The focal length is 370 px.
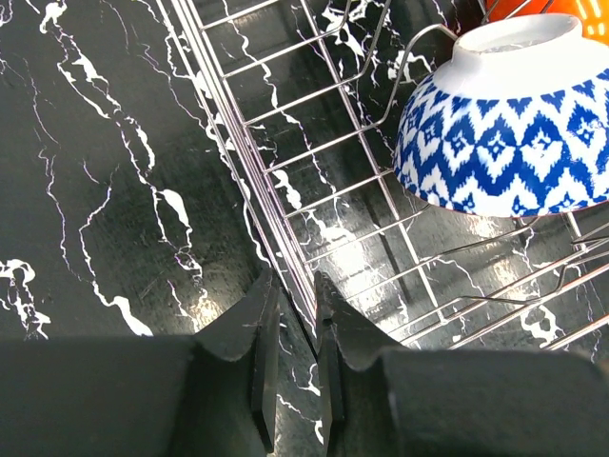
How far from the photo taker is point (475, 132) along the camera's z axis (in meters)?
0.152

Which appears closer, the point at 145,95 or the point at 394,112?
the point at 145,95

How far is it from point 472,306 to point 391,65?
0.177m

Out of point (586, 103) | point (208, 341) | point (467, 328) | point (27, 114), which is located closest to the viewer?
point (208, 341)

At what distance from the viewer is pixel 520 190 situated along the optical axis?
0.148 meters

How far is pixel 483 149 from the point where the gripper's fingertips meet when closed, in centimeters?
9.2

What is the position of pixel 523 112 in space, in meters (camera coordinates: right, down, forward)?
(0.085, -0.046, 0.143)

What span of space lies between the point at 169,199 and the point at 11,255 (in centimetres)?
9.9

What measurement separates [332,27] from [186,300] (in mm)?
205

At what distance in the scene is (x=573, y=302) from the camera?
0.889 ft

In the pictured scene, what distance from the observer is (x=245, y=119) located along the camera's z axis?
24.1 cm

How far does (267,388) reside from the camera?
82 millimetres

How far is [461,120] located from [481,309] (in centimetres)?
15.9

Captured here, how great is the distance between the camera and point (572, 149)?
0.140 metres

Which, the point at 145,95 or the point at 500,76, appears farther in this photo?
the point at 145,95

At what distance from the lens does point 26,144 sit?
224mm

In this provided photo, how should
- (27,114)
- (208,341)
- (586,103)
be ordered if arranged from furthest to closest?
(27,114), (586,103), (208,341)

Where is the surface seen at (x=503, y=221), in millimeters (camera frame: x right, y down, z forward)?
(142, -8, 264)

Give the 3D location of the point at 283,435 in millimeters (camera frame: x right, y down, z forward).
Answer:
(-15, 134, 243)

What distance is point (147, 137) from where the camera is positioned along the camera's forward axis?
233mm

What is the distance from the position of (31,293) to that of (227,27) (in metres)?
0.208

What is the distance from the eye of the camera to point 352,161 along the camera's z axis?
9.85 inches

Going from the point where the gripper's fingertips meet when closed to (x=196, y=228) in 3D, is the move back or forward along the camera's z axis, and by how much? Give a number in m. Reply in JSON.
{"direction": "forward", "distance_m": 0.087}

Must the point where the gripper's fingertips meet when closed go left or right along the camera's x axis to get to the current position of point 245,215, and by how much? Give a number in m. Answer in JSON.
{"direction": "left", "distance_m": 0.037}

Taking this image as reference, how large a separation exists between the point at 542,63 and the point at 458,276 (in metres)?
0.154

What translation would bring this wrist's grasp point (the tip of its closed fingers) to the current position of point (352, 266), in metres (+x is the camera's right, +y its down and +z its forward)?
(0.033, 0.004, 0.100)
